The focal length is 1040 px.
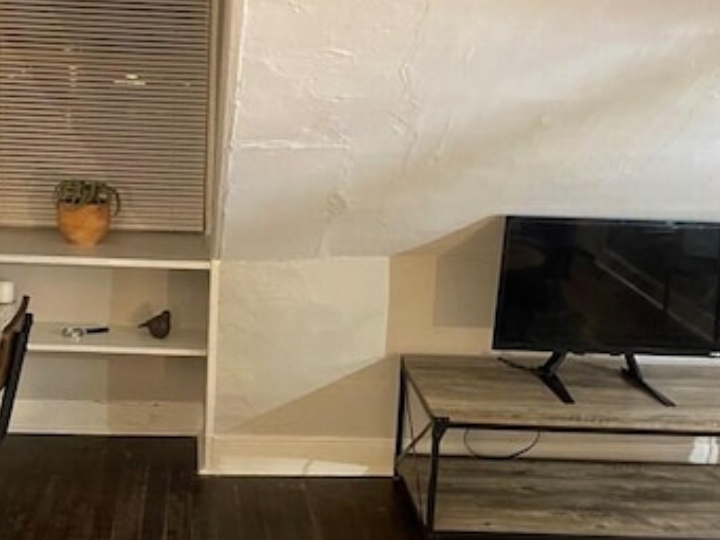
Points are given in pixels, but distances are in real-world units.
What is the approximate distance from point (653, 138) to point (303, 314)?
52.7 inches

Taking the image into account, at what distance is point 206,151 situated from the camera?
4.15 meters

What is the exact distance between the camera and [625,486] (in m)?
3.85

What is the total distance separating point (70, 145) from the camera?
13.4ft

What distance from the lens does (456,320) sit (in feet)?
12.8

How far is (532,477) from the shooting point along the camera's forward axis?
3833 mm

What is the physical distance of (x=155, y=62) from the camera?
4.05 meters

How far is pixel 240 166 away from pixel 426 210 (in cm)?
72

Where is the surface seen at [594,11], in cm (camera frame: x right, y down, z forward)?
(57, -63, 263)

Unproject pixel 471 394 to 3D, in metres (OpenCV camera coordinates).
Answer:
(0.36, 0.42, 3.49)

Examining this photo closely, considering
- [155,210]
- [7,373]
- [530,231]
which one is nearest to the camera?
[7,373]

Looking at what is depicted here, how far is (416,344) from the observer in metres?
3.89

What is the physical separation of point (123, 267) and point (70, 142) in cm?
55

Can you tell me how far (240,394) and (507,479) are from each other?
102 centimetres

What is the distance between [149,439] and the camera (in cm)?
418

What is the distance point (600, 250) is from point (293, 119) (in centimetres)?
125

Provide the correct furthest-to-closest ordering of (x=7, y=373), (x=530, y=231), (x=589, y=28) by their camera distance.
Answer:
1. (x=530, y=231)
2. (x=589, y=28)
3. (x=7, y=373)

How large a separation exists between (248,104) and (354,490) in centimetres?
167

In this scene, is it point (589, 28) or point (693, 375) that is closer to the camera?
point (589, 28)

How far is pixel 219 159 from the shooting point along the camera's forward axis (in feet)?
10.5

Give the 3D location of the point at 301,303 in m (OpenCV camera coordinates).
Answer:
(-0.21, 0.12, 3.78)

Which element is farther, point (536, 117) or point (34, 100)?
point (34, 100)

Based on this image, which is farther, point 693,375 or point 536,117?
point 693,375
